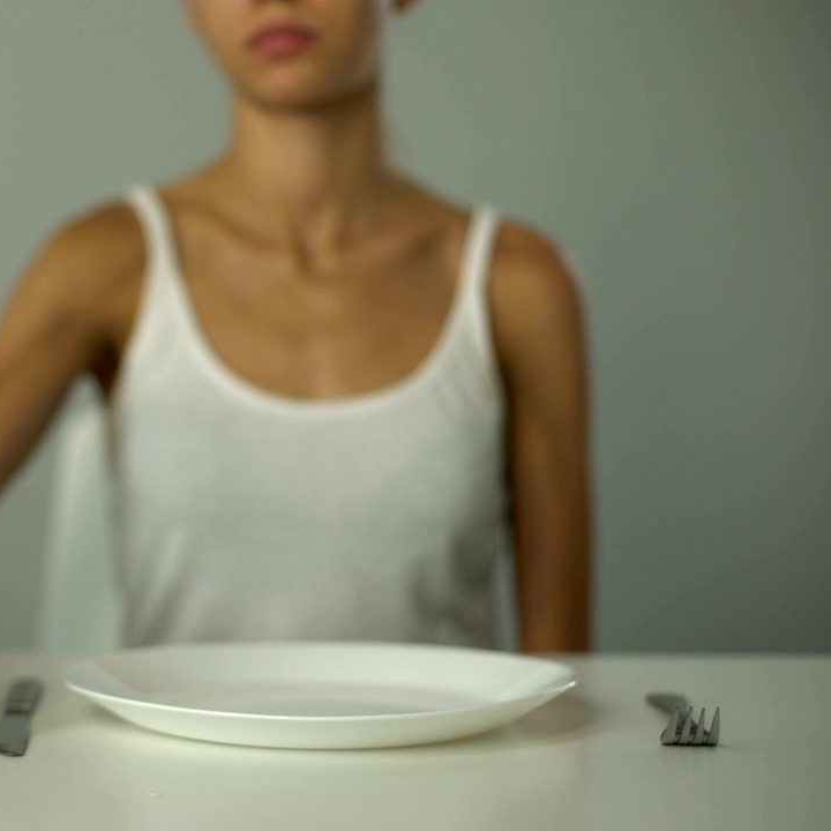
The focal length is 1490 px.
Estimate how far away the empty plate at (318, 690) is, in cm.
79.6
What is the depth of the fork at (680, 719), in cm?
69.8
